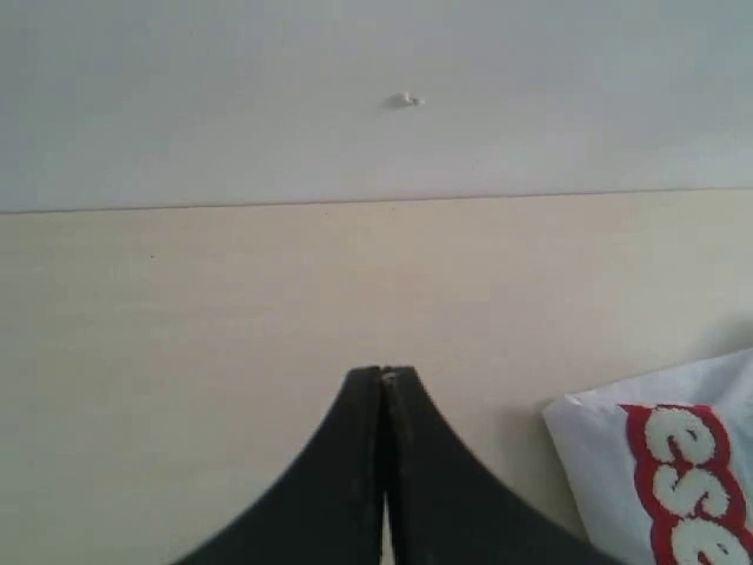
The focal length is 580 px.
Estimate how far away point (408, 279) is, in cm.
49.4
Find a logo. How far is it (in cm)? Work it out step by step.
Location: (688, 489)
Opposite edges: (638, 494), (732, 474)
Span in the image = √((732 − 638)² + (494 − 474)²) = 96 px
True span ≈ 6.8 cm
Distance = focal length × true span ÷ span in the image = 580 × 6.8 ÷ 96 = 41.1 cm
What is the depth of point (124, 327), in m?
0.424
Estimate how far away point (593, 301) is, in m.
0.520
